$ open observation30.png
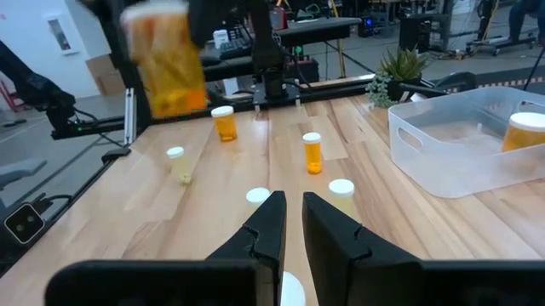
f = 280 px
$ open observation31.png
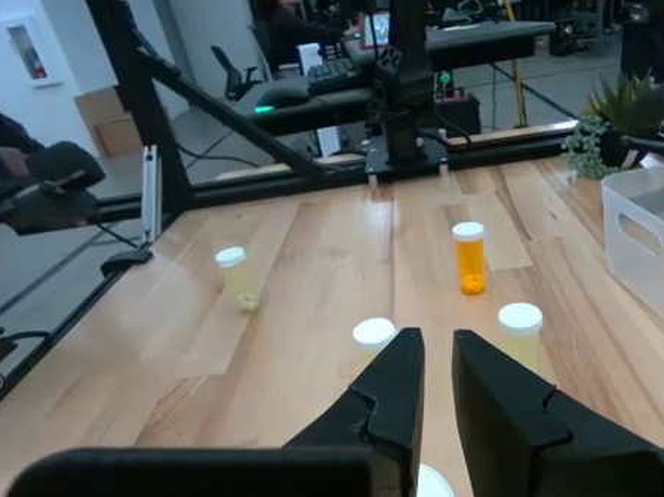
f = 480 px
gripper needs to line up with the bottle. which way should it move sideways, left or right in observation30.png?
left
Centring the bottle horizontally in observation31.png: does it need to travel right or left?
right
